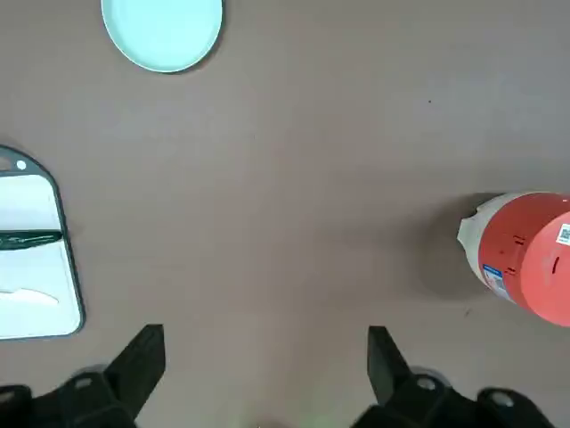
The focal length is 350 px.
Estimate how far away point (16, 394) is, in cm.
9.3
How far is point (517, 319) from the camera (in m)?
0.661
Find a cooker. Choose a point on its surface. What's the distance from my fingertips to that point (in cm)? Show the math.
Where the fingertips would meet: pixel (268, 331), depth ~ 15.6 cm
Cooker: pixel (525, 259), depth ~ 44.8 cm
Ahead = object depth - fingertip depth = 44.8 - 15.6 = 29.2 cm
Right of the fingertips ~ 32.1 cm
Down from the fingertips ~ 0.2 cm
Straight-line distance = sqrt(ahead**2 + right**2 + down**2) = sqrt(29.2**2 + 32.1**2 + 0.2**2) = 43.4 cm
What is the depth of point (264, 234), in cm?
62.6
